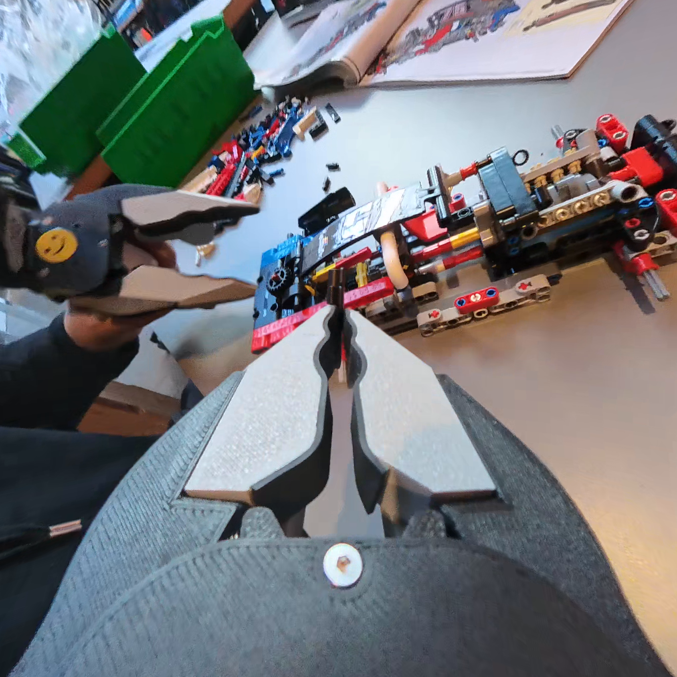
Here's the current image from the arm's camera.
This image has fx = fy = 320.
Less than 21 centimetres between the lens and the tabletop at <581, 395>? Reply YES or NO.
YES

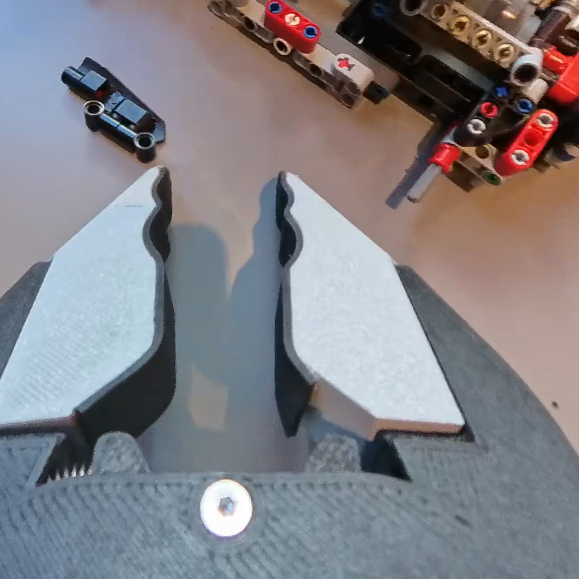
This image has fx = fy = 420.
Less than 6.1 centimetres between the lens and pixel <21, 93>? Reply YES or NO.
NO

